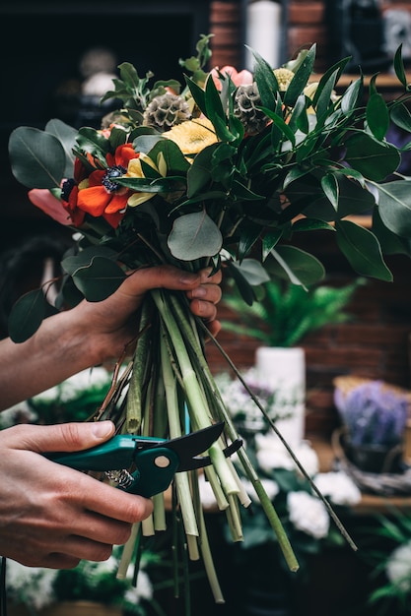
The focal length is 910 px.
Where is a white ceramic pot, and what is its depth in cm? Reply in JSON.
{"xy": [285, 387], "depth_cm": 153.1}
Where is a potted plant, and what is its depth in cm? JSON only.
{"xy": [286, 337], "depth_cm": 163.6}
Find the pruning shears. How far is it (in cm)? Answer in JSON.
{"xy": [146, 458], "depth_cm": 85.6}
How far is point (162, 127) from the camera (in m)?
0.91
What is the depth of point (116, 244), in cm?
95.5
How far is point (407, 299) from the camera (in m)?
1.74
